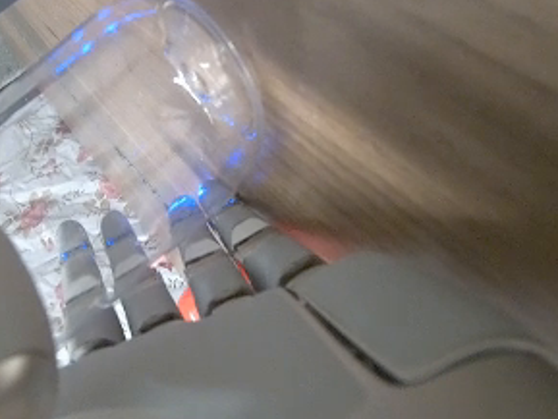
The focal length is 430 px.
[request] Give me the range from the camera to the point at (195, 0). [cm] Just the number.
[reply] 11.4
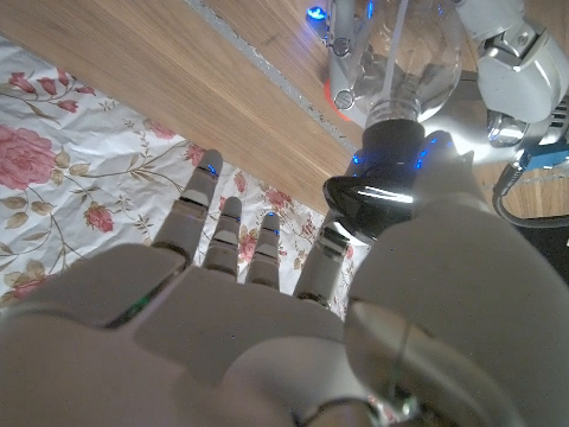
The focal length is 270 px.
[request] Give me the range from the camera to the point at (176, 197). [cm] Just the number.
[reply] 51.4
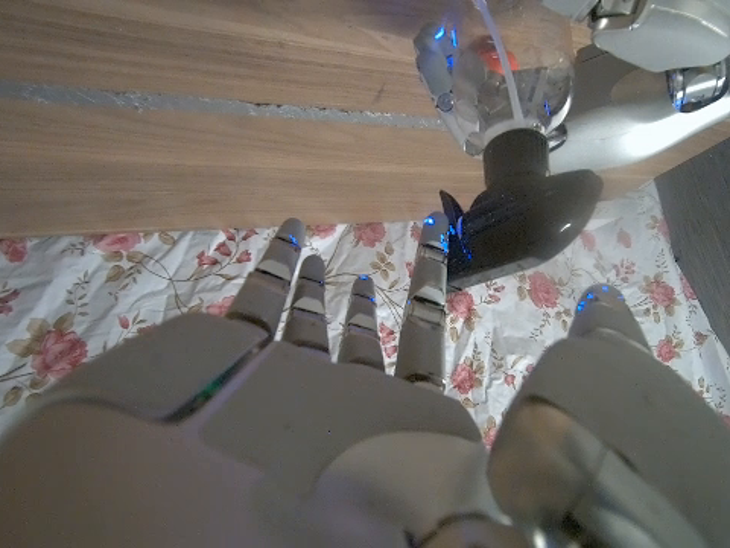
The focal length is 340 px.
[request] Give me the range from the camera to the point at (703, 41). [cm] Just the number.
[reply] 14.3
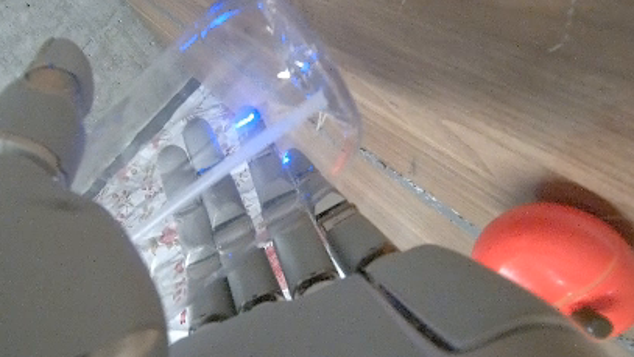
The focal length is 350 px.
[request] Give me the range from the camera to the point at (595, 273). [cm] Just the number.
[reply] 15.0
